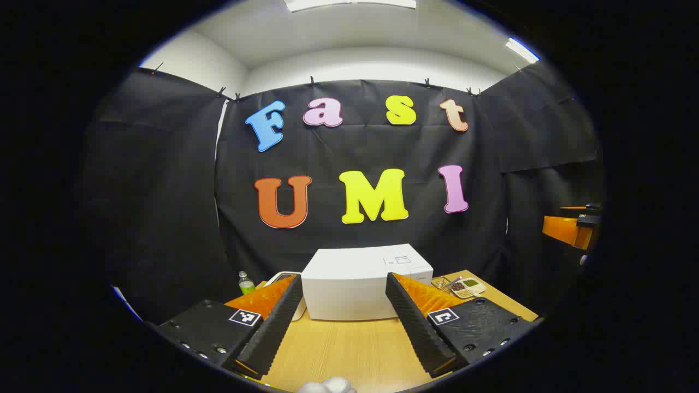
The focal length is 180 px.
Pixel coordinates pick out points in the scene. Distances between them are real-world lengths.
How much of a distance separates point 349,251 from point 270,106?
101.2 cm

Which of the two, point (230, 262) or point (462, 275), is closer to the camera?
point (462, 275)

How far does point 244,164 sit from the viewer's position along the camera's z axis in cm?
82.0

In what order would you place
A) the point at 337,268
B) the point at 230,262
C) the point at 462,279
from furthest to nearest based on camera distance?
the point at 230,262
the point at 462,279
the point at 337,268

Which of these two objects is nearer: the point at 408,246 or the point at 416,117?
the point at 408,246

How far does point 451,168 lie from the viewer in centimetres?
84.6

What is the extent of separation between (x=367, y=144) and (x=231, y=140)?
2.616 feet

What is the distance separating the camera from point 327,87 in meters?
0.889

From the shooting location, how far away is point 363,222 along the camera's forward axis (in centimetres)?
85.9

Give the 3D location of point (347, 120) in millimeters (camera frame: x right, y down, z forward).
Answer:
(-7, -499, 888)

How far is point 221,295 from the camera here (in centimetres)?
64.0

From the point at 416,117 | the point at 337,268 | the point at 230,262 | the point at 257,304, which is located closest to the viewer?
the point at 257,304

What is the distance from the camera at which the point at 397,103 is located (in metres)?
0.893

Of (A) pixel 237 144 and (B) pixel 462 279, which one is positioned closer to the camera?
(B) pixel 462 279

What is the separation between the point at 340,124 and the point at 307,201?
0.512 metres

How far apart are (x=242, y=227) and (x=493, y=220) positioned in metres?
1.468

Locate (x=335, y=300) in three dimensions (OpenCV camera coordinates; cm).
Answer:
(-3.8, 34.5, 43.9)

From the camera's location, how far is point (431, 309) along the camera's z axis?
0.079m

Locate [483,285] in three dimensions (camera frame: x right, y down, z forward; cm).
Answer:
(59.4, 43.3, 50.3)

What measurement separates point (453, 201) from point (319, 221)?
0.730 m

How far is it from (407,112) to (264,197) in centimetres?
98.2

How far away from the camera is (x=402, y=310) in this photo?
0.319ft

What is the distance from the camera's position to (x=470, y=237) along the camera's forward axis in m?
0.819
